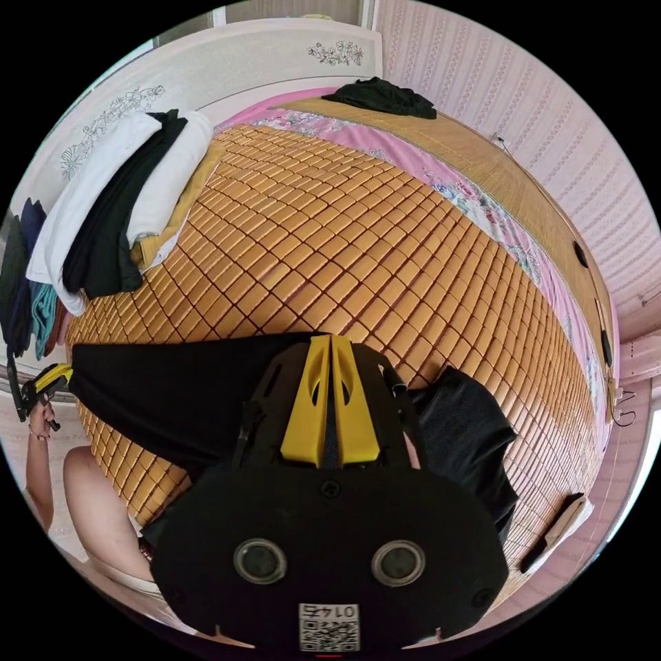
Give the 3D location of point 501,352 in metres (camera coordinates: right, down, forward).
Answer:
(0.287, 0.027, 0.248)

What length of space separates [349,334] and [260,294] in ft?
0.419

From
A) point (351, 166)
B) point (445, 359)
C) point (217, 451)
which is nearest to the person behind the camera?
point (217, 451)

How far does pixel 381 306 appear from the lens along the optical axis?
0.812 ft

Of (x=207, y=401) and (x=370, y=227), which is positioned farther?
(x=370, y=227)

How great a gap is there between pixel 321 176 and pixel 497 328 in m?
0.428

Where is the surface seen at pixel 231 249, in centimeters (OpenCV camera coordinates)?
(-15.3, -13.2, 25.5)

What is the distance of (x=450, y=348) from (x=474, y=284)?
5.26 inches

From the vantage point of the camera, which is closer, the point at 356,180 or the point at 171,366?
the point at 171,366

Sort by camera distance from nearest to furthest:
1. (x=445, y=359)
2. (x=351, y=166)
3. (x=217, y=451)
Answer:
(x=217, y=451) < (x=445, y=359) < (x=351, y=166)

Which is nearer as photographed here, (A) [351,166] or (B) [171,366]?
(B) [171,366]

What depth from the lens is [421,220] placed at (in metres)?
0.292

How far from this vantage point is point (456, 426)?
0.173m

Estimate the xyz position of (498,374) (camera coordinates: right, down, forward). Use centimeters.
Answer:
(27.2, 6.3, 23.8)

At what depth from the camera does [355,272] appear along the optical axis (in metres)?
0.254

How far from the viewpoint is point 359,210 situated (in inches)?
11.12

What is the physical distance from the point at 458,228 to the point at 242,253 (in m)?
0.402

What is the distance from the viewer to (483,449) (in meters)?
0.170

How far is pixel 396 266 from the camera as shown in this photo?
0.861ft

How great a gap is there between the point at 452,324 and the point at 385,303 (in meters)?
0.109

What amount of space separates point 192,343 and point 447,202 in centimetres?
53.7

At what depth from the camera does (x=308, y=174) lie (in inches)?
11.97

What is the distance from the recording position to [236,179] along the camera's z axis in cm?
29.6
